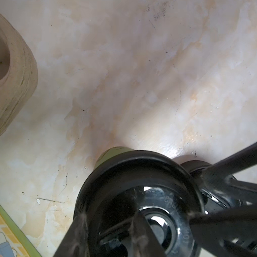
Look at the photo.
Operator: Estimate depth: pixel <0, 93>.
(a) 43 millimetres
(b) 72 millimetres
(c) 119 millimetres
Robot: (c) 119 millimetres
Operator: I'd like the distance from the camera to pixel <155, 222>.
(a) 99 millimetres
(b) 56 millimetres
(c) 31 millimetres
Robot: (a) 99 millimetres
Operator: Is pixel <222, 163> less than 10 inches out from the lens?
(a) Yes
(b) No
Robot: (a) Yes
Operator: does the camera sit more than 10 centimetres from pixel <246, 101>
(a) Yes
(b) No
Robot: (a) Yes
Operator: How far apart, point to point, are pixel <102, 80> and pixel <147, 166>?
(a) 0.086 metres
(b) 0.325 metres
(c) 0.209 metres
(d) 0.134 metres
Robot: (d) 0.134 metres
